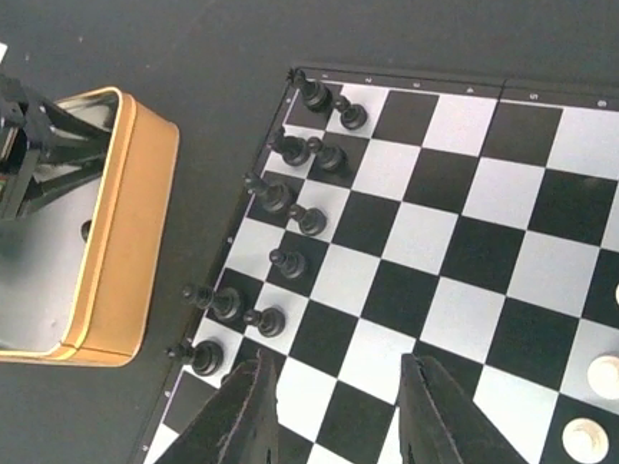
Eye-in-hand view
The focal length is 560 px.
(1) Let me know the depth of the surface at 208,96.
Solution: 415mm
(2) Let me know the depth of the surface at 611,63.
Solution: 270mm
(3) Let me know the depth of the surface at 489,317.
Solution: 250mm
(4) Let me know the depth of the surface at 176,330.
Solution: 360mm
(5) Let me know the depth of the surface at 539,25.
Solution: 296mm
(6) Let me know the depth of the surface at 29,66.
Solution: 572mm
